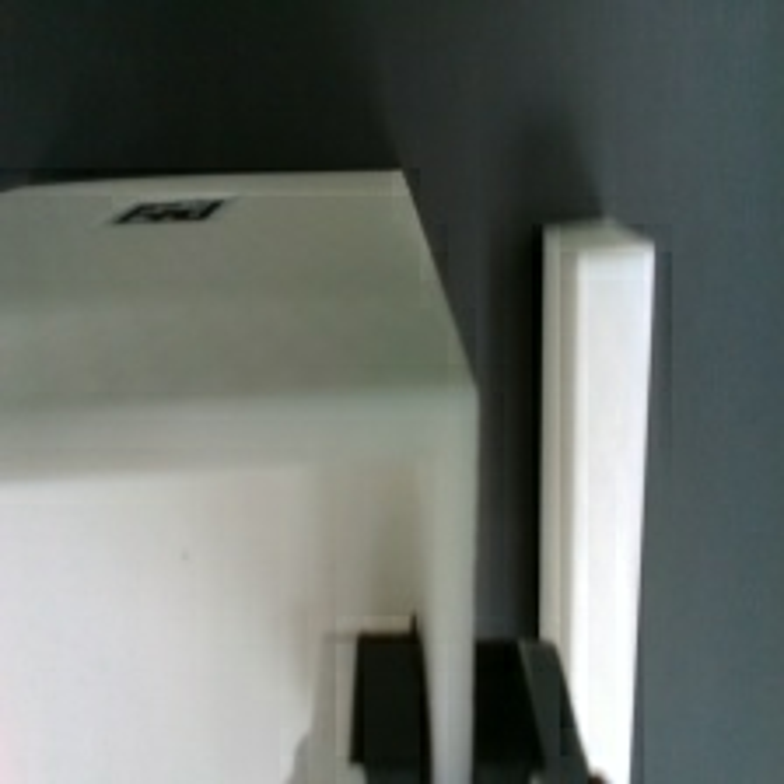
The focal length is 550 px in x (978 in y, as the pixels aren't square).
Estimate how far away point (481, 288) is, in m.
0.178
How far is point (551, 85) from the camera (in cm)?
16.8
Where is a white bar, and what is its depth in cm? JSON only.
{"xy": [596, 274], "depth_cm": 14.8}
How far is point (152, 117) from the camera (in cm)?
16.4
